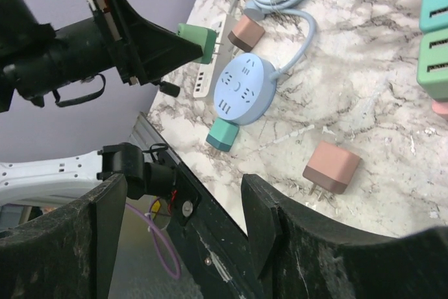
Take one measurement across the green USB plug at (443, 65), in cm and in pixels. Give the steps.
Actual size ≈ 5.4 cm
Endpoints: (443, 29), (443, 101)
Size in the image = 101 - 29 = 72 px
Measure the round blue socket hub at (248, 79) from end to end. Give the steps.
Actual size ≈ 10.3 cm
Endpoints: (233, 122), (257, 56)
Size in the image = √((257 - 233)² + (122 - 56)²) = 70 px
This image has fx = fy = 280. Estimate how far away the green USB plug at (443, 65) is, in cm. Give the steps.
Distance from the camera = focal length × actual size / size in the image = 280 × 5.4 / 72 = 21.0 cm
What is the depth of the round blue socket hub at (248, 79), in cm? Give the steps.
Distance from the camera = focal length × actual size / size in the image = 280 × 10.3 / 70 = 41.2 cm
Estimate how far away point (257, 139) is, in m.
0.417
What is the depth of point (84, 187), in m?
0.472
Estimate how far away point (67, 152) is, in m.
0.753
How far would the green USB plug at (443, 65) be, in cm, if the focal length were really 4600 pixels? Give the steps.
Distance from the camera = focal length × actual size / size in the image = 4600 × 5.4 / 72 = 345.0 cm
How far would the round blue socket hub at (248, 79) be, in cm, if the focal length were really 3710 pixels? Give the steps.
Distance from the camera = focal length × actual size / size in the image = 3710 × 10.3 / 70 = 545.9 cm
